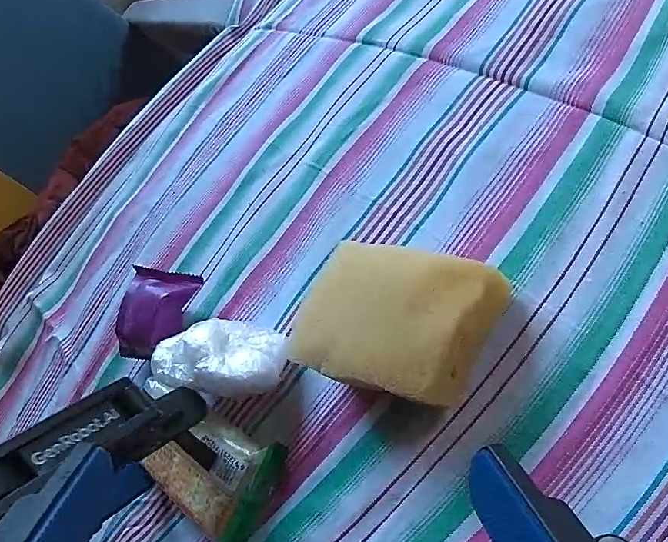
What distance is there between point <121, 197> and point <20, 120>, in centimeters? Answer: Somewhere around 55.5 cm.
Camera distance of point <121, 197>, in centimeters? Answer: 39.1 cm, roughly.
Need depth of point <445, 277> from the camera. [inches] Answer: That's 6.5 in.
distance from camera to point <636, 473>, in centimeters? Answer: Its depth is about 12.5 cm.
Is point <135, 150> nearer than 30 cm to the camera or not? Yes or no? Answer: No
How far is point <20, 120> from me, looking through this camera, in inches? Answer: Roughly 28.1 in from the viewpoint.
